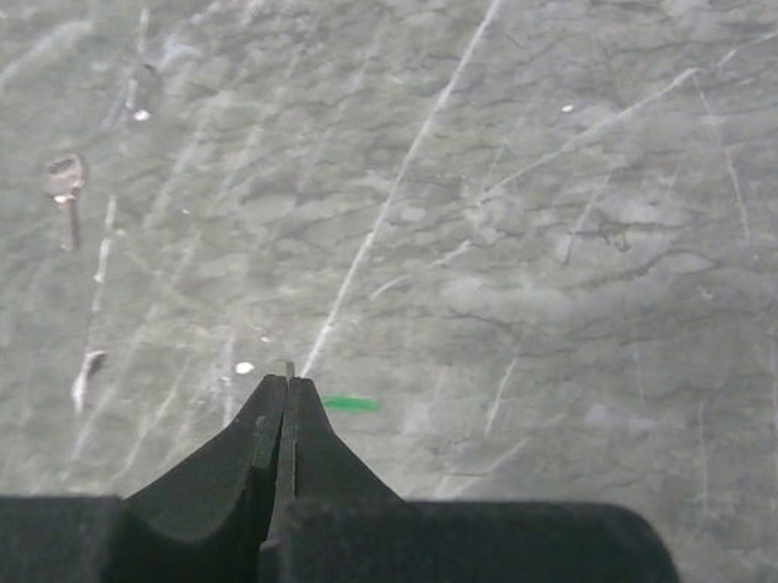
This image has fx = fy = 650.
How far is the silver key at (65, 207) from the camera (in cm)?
35.3
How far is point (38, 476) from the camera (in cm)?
31.3
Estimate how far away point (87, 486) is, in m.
0.303
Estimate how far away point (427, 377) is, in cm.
25.9
